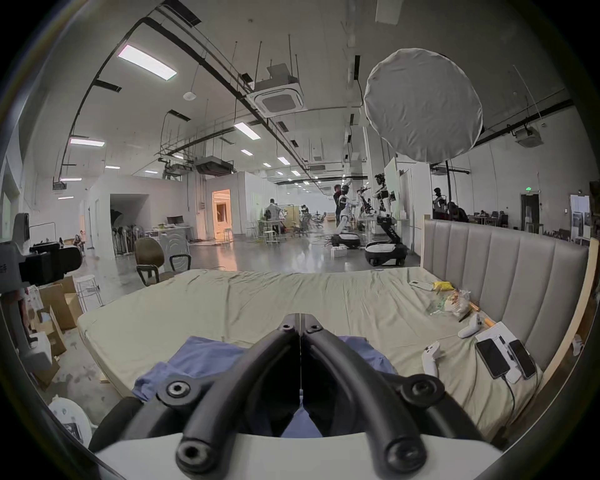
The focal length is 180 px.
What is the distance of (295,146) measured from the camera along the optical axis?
26.810ft

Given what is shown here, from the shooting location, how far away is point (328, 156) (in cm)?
789.1

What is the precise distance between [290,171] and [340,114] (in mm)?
3463

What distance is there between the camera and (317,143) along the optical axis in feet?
25.896

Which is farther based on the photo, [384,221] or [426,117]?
[384,221]

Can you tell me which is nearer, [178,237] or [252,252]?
[178,237]

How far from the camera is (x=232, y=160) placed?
755.9 cm

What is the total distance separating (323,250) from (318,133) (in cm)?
617.0

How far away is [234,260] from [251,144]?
6.000 meters

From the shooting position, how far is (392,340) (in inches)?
18.79

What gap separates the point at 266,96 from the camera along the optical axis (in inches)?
105.71

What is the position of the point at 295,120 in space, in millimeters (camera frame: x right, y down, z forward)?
(-220, -5228, 6596)

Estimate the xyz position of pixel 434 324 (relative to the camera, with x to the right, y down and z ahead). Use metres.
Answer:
(0.502, 0.315, 0.489)

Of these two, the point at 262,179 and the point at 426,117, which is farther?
the point at 262,179

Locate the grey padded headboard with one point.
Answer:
[507, 258]

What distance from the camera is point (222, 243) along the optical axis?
20.994 feet

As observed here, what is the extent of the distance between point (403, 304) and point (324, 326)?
0.377 metres

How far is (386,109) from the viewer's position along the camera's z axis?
91.2cm
